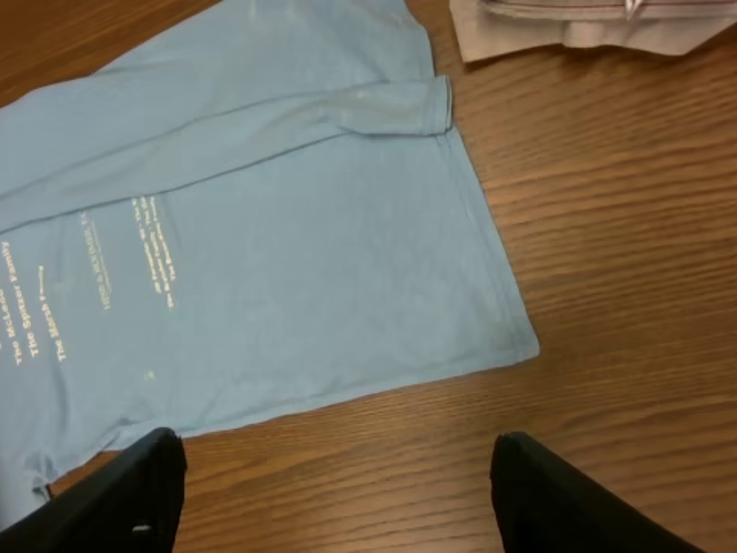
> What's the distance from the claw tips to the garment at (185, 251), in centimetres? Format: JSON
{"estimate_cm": 34.0}
